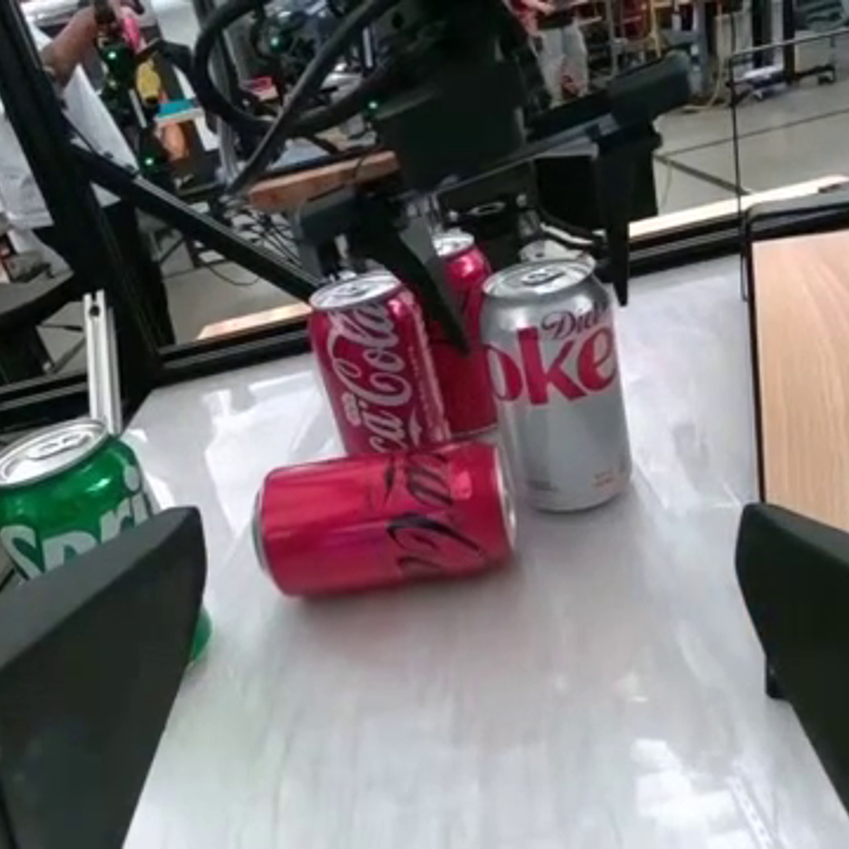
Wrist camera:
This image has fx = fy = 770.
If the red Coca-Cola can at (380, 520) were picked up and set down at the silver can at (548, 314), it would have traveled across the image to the right.
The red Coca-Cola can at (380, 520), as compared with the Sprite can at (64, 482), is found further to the right in the image.
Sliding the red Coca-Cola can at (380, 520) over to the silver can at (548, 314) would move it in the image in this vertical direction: up.
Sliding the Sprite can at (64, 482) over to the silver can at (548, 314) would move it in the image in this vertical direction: up.
